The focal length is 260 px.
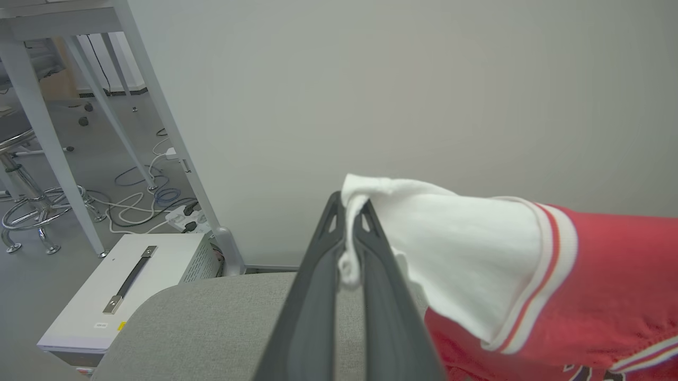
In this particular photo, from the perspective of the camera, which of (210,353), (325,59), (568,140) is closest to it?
(210,353)

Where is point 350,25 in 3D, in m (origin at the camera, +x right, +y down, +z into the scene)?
(0.019, -0.231, 0.376)

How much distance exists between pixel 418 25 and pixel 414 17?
1.2 cm

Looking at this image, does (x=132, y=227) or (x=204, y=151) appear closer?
(x=204, y=151)

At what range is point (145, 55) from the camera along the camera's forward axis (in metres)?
0.415

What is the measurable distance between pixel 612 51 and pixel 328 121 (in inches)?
18.32

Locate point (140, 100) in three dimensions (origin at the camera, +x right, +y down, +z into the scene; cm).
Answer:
(-184.5, -76.2, 236.4)

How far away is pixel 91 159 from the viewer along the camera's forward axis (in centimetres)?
149.8

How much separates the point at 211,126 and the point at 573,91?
2.112 ft

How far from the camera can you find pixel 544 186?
0.541 meters

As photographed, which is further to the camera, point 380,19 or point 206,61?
point 206,61

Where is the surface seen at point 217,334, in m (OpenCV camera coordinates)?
(-0.166, 0.212, 0.351)

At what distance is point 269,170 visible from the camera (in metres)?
0.551

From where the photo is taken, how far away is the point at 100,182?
4.265ft

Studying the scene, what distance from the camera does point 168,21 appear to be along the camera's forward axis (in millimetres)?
382

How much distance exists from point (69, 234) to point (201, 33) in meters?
1.178

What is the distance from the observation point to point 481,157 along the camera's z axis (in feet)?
1.653

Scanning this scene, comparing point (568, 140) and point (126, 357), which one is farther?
point (568, 140)

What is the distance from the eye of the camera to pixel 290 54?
15.94 inches

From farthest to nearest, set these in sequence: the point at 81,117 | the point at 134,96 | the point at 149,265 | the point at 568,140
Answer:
the point at 134,96 > the point at 81,117 > the point at 149,265 > the point at 568,140

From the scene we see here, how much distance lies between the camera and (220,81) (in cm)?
43.7

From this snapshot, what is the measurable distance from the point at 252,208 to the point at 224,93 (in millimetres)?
283

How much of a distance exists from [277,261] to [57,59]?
7.605 ft
